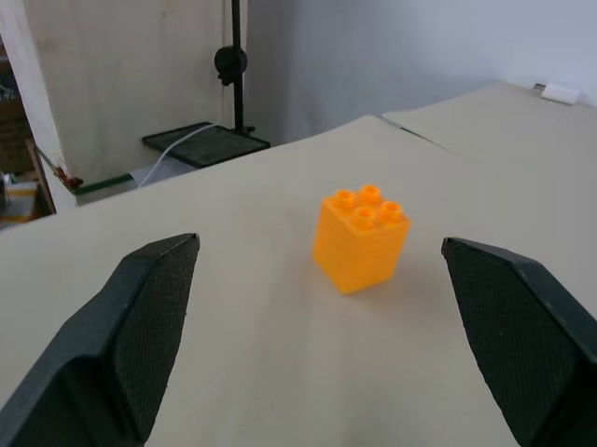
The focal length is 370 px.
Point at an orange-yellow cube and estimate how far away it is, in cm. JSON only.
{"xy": [364, 227], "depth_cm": 18.0}
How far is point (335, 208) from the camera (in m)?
0.192
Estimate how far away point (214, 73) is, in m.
0.846
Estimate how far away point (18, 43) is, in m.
0.653
